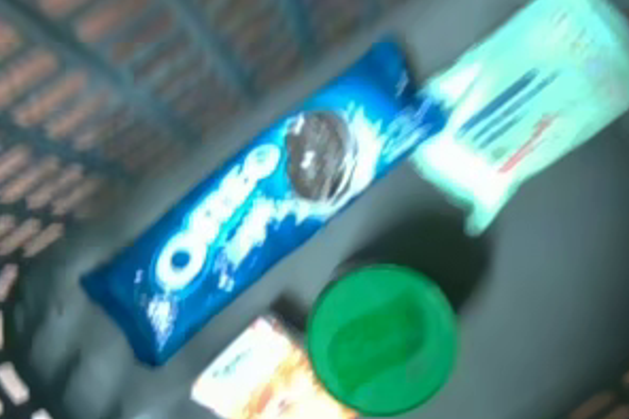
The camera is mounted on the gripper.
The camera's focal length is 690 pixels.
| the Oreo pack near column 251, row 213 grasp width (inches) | 2.1 |
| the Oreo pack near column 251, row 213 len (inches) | 7.7 |
